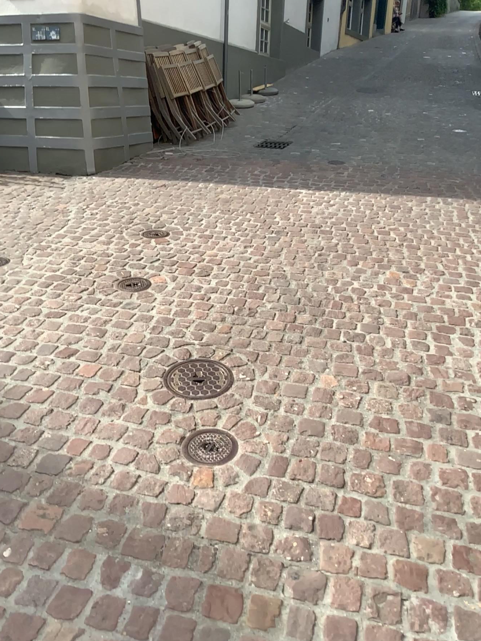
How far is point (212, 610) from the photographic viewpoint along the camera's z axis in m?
1.54

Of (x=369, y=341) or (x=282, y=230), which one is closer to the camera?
(x=369, y=341)

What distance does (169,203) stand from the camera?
15.3ft

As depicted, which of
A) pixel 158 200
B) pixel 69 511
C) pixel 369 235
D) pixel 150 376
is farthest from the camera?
pixel 158 200

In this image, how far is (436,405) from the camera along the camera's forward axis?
234 cm

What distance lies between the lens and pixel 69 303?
2.97 m

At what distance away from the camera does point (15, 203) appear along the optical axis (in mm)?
4589

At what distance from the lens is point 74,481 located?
75.4 inches

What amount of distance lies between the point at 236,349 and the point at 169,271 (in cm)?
92

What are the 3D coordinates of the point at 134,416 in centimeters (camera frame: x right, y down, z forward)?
(-41, 37, 222)

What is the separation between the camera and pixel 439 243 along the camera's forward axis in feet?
12.8

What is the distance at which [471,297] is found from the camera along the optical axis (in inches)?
126

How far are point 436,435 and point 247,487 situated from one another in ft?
2.52

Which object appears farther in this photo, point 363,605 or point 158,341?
point 158,341

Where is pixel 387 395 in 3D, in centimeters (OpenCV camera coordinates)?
(61, 31, 239)

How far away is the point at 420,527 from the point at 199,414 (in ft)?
2.93

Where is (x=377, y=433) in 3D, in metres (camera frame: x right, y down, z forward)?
(0.52, 0.42, 2.18)

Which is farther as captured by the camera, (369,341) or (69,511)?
(369,341)

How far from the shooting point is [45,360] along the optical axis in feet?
8.25

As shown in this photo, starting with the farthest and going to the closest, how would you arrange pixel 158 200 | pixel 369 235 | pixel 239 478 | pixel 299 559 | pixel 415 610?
pixel 158 200 > pixel 369 235 > pixel 239 478 > pixel 299 559 > pixel 415 610

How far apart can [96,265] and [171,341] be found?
97 centimetres

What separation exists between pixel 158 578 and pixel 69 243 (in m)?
2.57

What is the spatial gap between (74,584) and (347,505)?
853 mm
